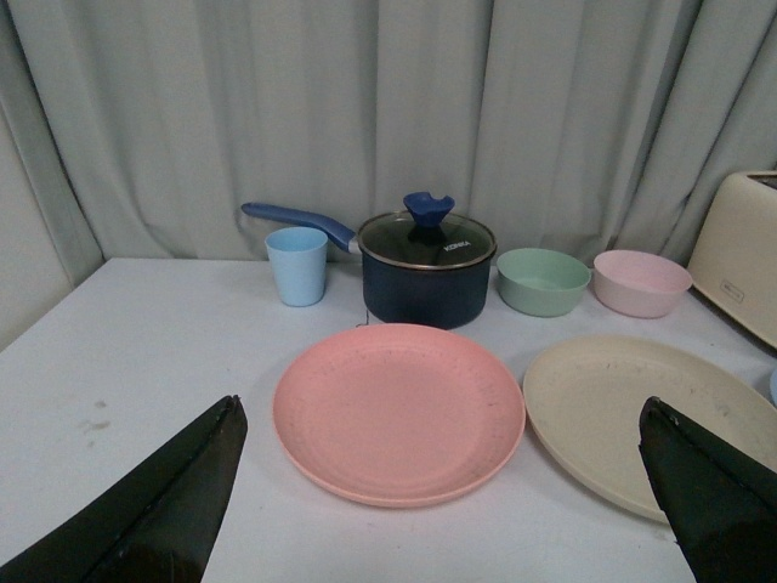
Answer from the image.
Of the pink plate near [398, 412] and the beige plate near [631, 406], the manipulator's fingertips sit nearer to the pink plate.
